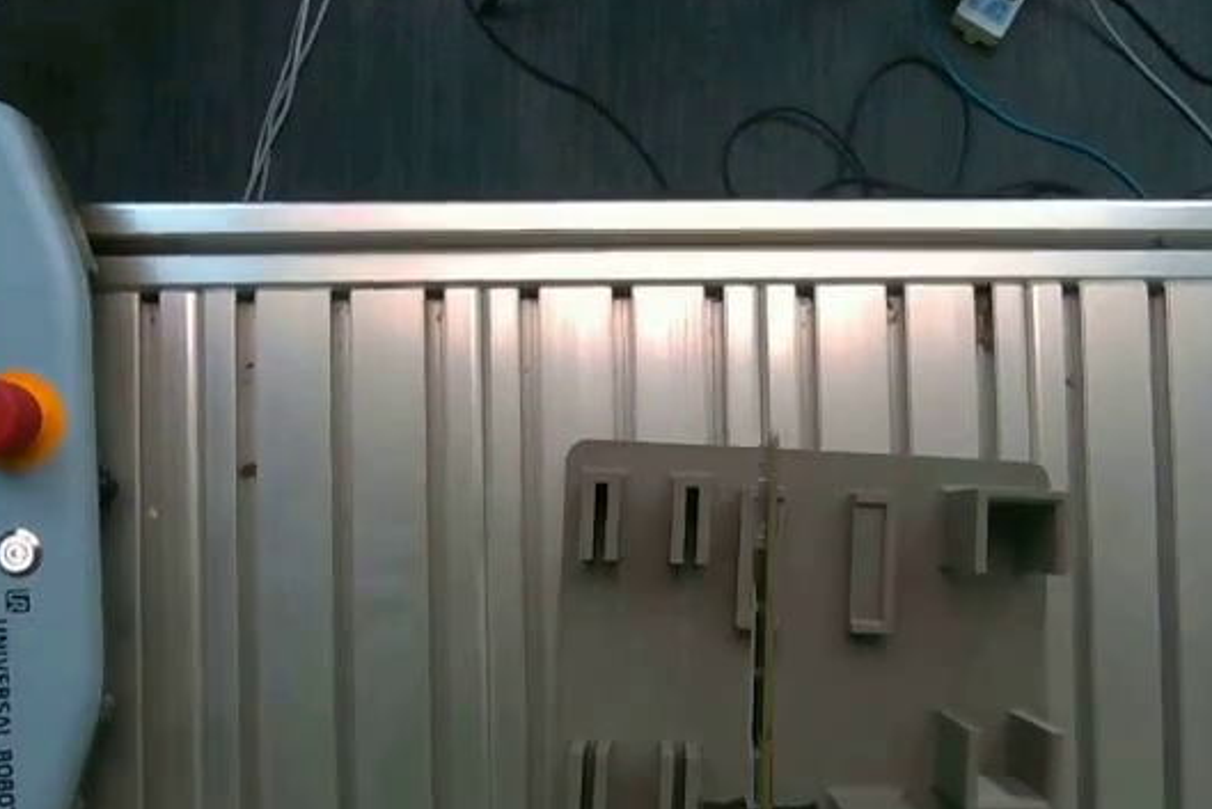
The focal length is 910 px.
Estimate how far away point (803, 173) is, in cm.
125.3
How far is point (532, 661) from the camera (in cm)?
38.5
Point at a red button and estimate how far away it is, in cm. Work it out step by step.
Pixel: (3, 409)
Edge pixels: (6, 381), (6, 457)
Size in pixels = 457 - 381 = 76 px
Actual size ≈ 2.7 cm
Distance = focal length * actual size / size in pixels = 910 * 2.7 / 76 = 32.3 cm
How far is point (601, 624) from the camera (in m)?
0.380
